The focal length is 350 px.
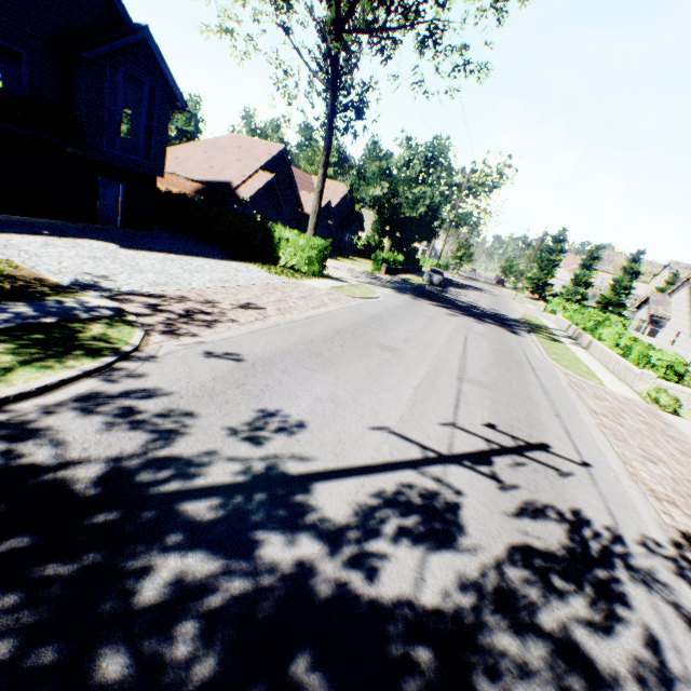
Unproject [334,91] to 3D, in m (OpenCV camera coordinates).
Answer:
(-0.56, -12.67, 17.22)

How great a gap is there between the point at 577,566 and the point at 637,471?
454 cm

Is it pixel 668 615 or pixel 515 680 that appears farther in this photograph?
pixel 668 615

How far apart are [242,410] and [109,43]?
17.3 metres

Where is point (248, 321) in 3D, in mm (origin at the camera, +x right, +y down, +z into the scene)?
(-2751, -692, 9836)

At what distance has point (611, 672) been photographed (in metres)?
3.28

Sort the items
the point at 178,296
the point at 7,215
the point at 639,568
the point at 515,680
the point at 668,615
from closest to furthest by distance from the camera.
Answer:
the point at 515,680 → the point at 668,615 → the point at 639,568 → the point at 178,296 → the point at 7,215

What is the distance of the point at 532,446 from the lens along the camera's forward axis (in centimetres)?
725

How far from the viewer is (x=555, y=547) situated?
15.2 feet

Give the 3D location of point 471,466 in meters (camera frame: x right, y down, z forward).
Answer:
(2.16, 2.08, 5.93)

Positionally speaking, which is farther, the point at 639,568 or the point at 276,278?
the point at 276,278

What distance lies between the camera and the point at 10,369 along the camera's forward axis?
16.1 feet

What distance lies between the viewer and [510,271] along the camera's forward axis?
73125 mm

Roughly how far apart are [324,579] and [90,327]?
6423 mm

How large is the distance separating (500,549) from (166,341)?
693 centimetres

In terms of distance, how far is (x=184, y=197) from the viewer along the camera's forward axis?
21469 mm

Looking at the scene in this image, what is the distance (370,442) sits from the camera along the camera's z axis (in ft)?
19.1

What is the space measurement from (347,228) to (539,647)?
42636 mm

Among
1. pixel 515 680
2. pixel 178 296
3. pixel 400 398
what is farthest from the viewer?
pixel 178 296

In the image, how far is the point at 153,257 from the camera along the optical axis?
1419cm

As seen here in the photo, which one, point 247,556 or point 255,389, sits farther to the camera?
point 255,389

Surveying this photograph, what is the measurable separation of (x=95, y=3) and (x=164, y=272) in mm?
12392

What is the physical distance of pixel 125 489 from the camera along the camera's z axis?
3732mm
